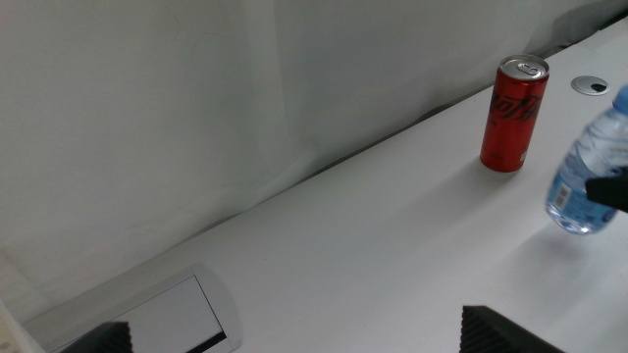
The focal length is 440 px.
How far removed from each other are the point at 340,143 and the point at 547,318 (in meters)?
0.32

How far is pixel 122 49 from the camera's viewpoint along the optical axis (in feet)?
1.18

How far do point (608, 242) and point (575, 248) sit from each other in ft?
0.11

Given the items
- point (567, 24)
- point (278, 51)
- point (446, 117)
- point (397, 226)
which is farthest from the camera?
point (567, 24)

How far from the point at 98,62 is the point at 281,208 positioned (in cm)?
27.6

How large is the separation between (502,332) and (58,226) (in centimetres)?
43.9

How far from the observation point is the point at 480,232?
49.3 centimetres

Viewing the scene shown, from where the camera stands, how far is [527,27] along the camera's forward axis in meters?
0.70

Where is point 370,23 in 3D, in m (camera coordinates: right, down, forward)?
(0.058, -0.178, 0.503)

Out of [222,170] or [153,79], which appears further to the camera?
[222,170]

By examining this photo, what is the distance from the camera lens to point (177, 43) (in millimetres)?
381

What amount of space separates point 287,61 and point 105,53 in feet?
0.58

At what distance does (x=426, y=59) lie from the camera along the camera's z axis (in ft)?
1.98

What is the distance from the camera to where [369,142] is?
63.8 cm

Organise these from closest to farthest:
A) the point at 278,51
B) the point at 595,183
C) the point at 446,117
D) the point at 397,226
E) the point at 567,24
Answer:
1. the point at 595,183
2. the point at 278,51
3. the point at 397,226
4. the point at 446,117
5. the point at 567,24

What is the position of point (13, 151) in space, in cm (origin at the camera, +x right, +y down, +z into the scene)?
(-24.6, -2.3, 35.9)

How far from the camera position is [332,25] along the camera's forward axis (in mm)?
471

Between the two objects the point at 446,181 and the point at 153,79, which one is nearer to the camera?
the point at 153,79

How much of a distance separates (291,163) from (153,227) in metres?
0.18

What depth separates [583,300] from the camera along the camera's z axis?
1.404 feet

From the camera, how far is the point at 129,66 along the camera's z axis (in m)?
0.37

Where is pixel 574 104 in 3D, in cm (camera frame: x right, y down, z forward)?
(34.7, -10.3, 60.6)

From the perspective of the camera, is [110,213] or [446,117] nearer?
[110,213]
